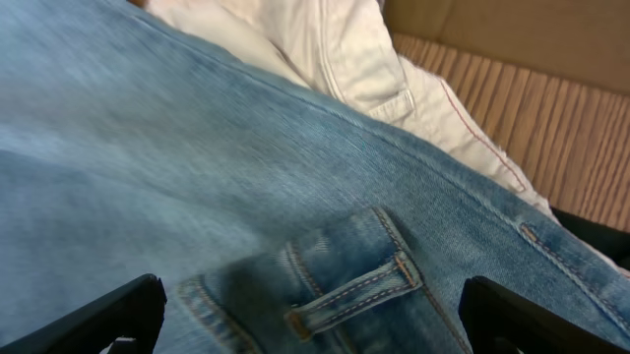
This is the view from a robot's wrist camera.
How far is it, along the gripper's heading, from the fingertips to the jeans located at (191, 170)?

~71mm

need to line the fingers up with the jeans, which way, left or right?

left

